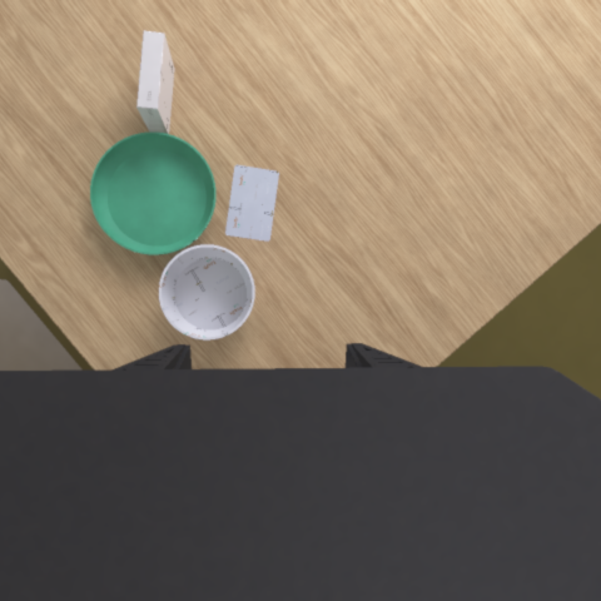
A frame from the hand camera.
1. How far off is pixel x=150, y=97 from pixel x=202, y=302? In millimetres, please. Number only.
224
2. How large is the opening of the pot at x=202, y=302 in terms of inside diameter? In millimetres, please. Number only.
97
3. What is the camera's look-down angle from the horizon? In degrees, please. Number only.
82
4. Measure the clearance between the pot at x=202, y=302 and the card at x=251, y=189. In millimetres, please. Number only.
28
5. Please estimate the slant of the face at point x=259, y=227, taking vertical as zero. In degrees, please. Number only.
90
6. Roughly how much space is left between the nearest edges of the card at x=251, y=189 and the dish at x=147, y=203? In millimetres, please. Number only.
21
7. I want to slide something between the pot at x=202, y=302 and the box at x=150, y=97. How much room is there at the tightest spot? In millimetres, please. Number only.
144
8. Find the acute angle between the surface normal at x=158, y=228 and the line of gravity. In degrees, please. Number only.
0
